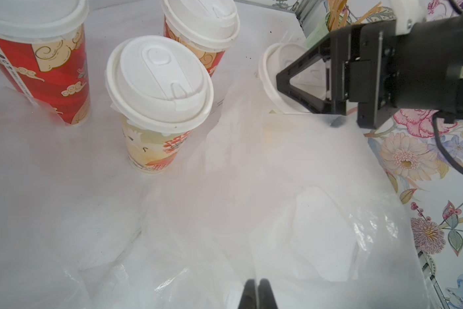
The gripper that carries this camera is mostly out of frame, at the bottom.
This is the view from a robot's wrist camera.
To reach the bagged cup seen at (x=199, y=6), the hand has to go left.
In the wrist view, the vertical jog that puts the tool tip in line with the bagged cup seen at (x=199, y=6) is 12.4 cm up.
